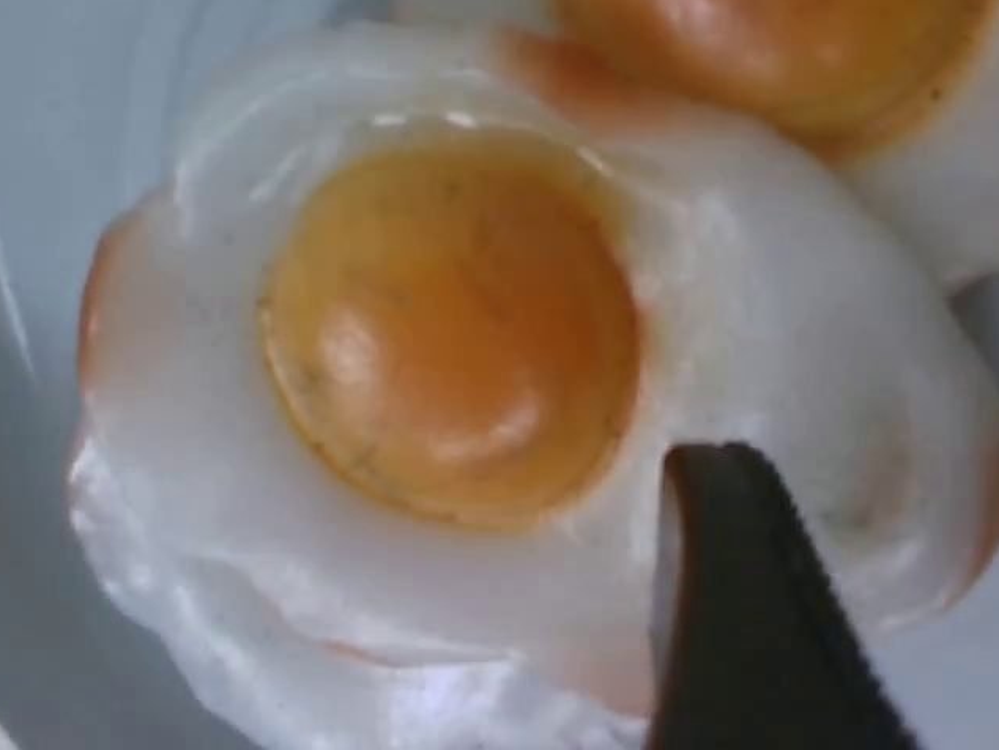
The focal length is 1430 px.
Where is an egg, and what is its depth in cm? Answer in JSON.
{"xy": [481, 274], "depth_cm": 12.8}
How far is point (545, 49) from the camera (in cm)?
12.6
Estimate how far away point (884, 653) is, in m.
0.141
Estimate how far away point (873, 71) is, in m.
0.119
